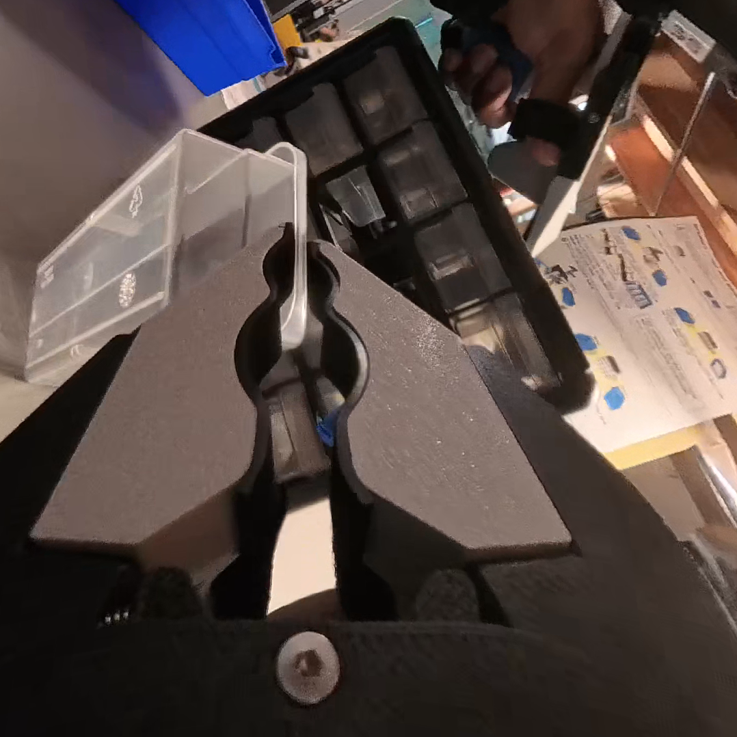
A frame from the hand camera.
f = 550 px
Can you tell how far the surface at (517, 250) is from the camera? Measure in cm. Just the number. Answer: 31.3
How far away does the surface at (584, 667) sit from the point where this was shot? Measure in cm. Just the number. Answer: 5.9
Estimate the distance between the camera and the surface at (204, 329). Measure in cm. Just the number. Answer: 9.6
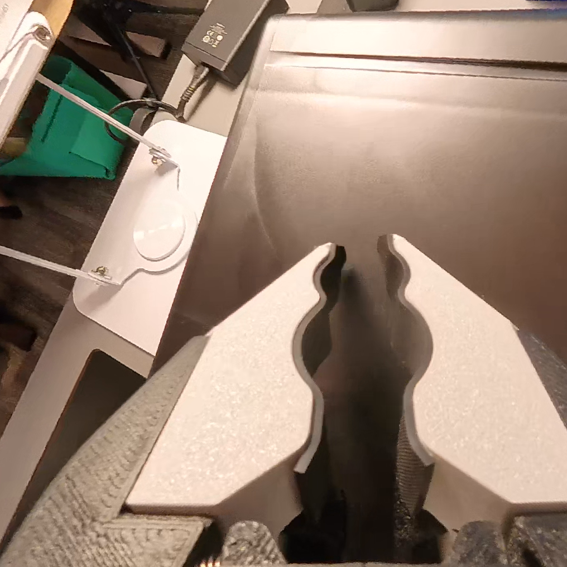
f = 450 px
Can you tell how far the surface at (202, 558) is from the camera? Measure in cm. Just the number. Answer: 6.3
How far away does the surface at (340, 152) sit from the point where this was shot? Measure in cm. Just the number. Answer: 16.9
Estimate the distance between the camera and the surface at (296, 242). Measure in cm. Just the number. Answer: 17.0
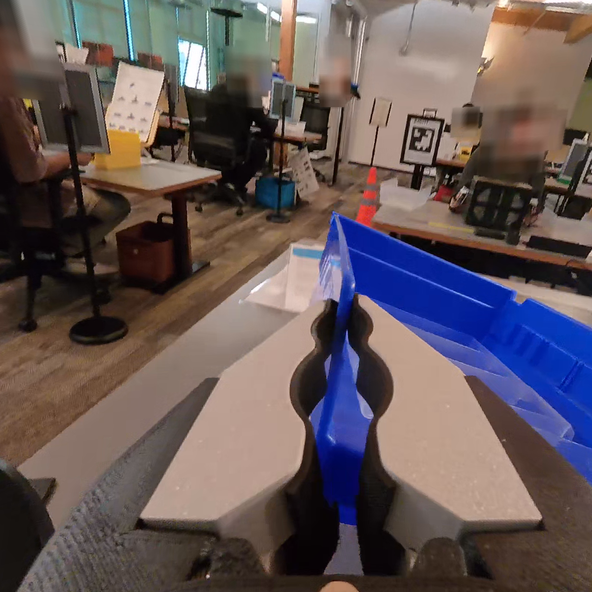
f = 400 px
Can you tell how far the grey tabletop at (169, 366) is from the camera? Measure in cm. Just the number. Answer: 40.0
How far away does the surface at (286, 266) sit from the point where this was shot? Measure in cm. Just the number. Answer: 66.2
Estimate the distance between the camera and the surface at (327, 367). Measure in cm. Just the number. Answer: 14.0
